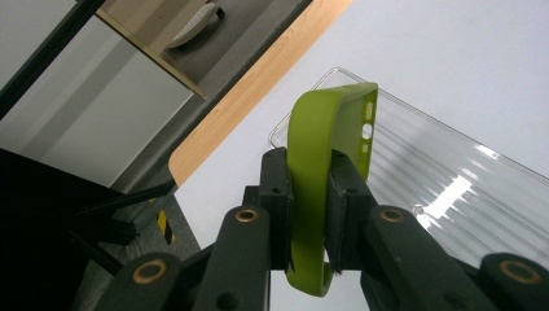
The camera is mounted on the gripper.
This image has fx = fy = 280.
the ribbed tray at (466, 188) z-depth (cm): 23.9
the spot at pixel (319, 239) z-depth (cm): 9.4
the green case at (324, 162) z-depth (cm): 8.9
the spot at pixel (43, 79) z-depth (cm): 106.8
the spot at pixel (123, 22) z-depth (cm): 113.0
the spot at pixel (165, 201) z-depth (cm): 134.8
